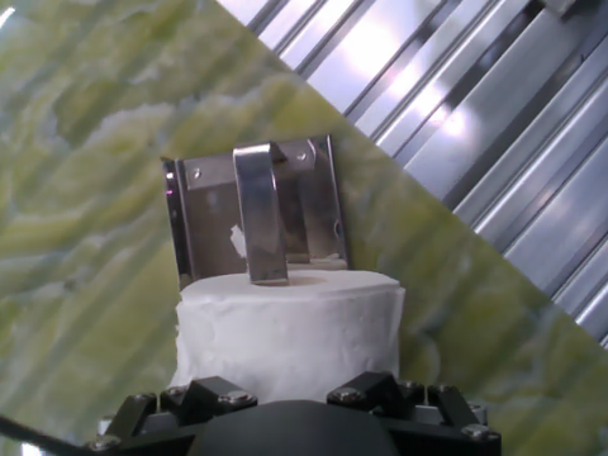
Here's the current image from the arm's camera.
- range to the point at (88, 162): 34.6 cm.
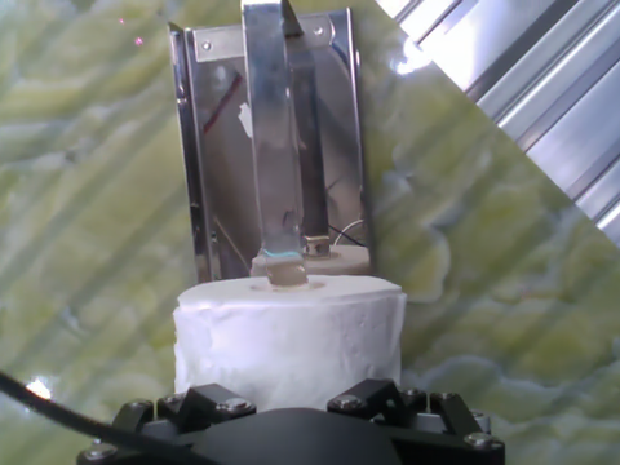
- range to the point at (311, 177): 32.7 cm.
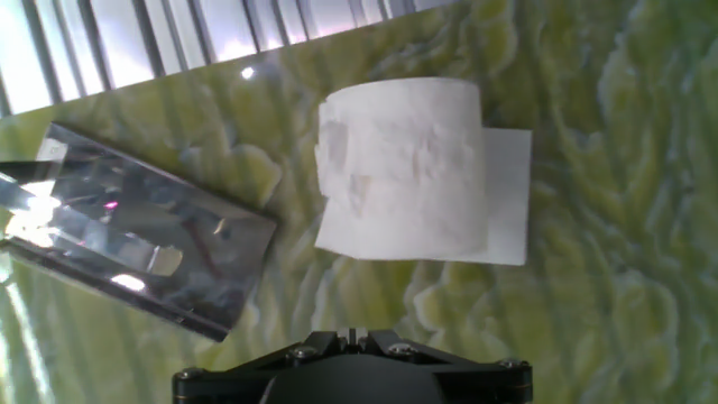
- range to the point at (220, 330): 38.6 cm.
